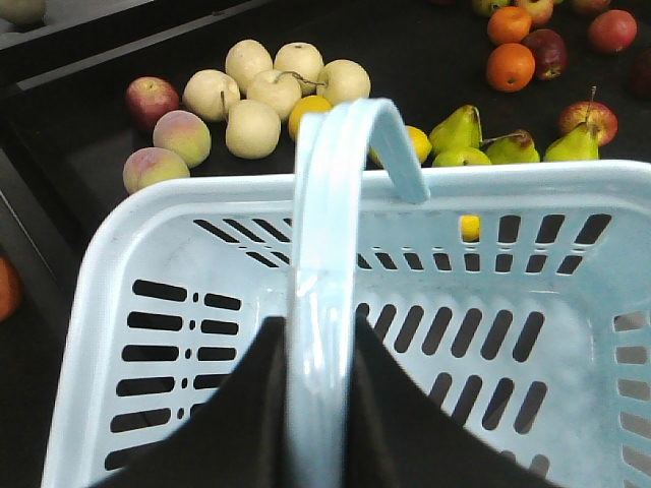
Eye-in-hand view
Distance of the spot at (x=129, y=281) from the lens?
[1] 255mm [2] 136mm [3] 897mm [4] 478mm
[1]
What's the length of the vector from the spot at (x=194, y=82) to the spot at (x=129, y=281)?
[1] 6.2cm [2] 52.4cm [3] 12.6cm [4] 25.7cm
[2]
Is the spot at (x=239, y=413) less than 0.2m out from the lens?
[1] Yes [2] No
[1]
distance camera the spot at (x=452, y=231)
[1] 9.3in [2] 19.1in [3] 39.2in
[1]
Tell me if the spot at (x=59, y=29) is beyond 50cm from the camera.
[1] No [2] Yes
[2]
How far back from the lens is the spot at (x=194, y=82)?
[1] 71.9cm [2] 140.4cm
[1]
